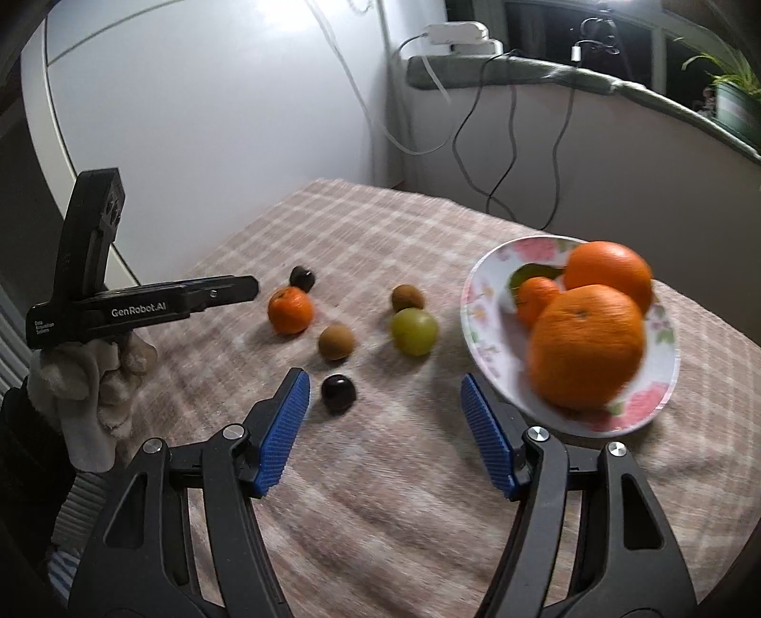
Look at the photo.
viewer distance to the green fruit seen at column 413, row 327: 8 in.
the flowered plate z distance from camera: 7 in.
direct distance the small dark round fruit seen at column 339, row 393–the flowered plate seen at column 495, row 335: 4 in.
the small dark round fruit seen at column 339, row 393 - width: 1 in.
